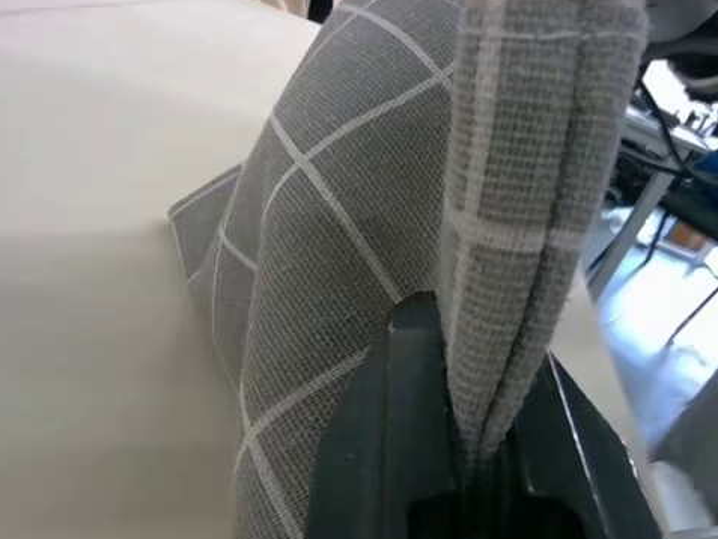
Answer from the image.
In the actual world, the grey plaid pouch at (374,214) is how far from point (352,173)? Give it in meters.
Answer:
0.009 meters
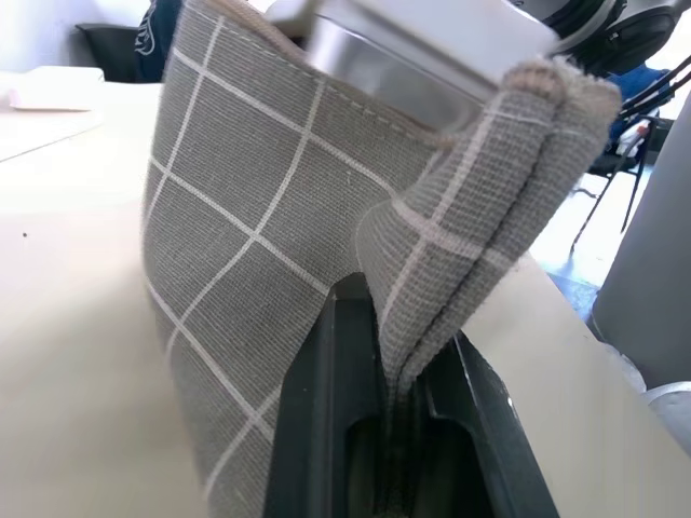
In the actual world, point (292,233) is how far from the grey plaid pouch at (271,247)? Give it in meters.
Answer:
0.007 meters
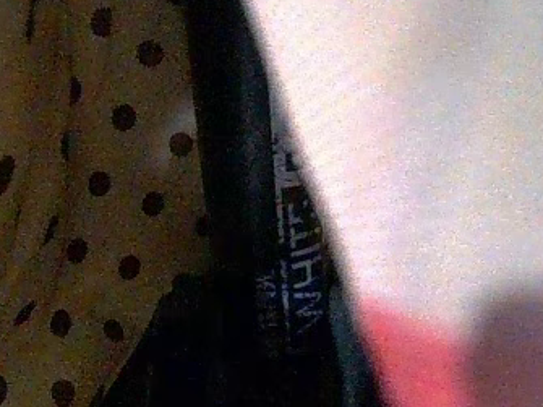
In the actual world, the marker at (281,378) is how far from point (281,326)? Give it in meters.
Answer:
0.009 meters
